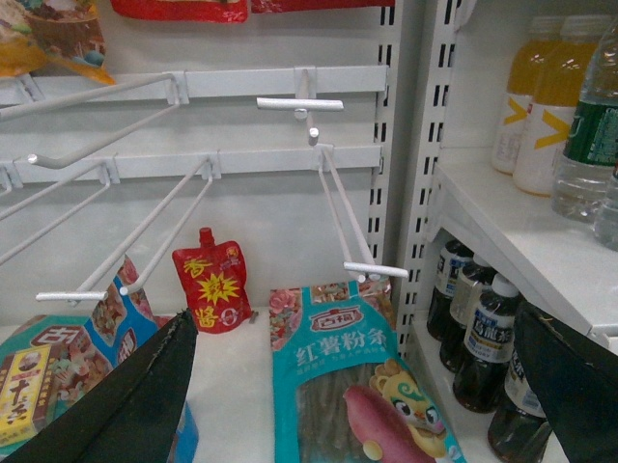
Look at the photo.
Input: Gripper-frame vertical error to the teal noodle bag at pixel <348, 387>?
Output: 30.7 cm down
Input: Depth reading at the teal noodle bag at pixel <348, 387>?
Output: approx. 45.2 cm
